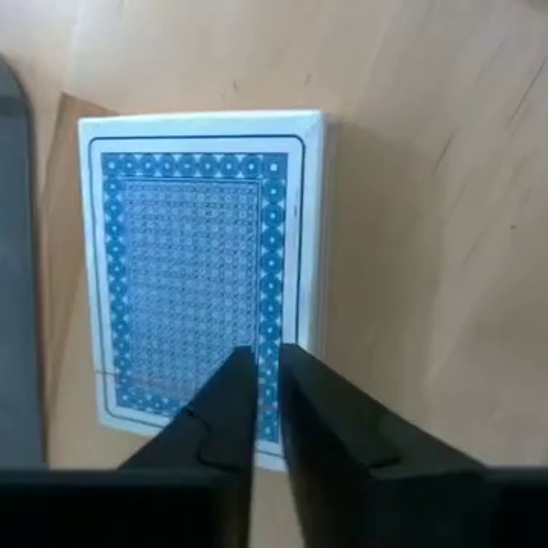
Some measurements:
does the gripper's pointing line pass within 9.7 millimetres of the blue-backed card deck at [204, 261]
no

